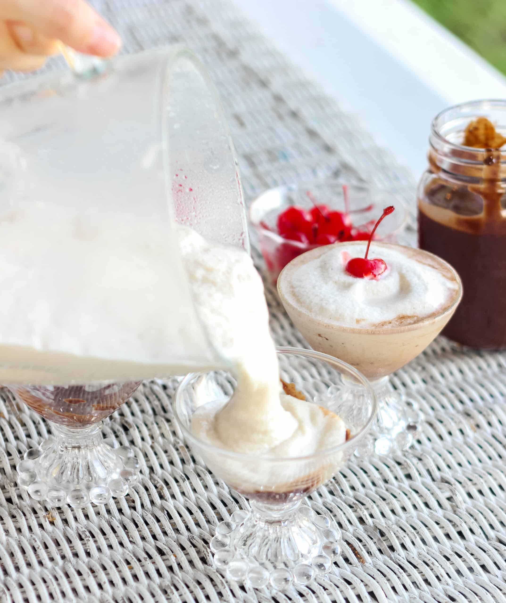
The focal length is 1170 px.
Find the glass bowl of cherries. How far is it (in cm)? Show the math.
Pixel: (319, 219)
Edges: (255, 229), (405, 205)
Apparent size = sqrt((405 - 255)^2 + (229 - 205)^2) = 152 px
Physical size ≈ 9.6 cm
Depth = focal length * physical size / apparent size = 1170 * 9.6 / 152 = 73.9 cm
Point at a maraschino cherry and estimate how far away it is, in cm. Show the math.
Pixel: (366, 263)
Edges: (360, 278), (390, 205)
Apparent size = sqrt((390 - 360)^2 + (278 - 205)^2) = 79 px
Physical size ≈ 4.1 cm
Depth = focal length * physical size / apparent size = 1170 * 4.1 / 79 = 60.7 cm
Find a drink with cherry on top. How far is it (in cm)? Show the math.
Pixel: (372, 315)
Edges: (343, 242), (412, 439)
Apparent size = sqrt((412 - 343)^2 + (439 - 242)^2) = 209 px
Physical size ≈ 10.8 cm
Depth = focal length * physical size / apparent size = 1170 * 10.8 / 209 = 60.5 cm
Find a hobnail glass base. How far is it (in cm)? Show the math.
Pixel: (275, 545)
Edges: (211, 550), (339, 540)
Apparent size = sqrt((339 - 211)^2 + (550 - 540)^2) = 128 px
Physical size ≈ 6.1 cm
Depth = focal length * physical size / apparent size = 1170 * 6.1 / 128 = 55.8 cm
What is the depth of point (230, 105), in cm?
91.7
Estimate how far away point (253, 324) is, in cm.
51.0
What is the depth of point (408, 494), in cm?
59.0
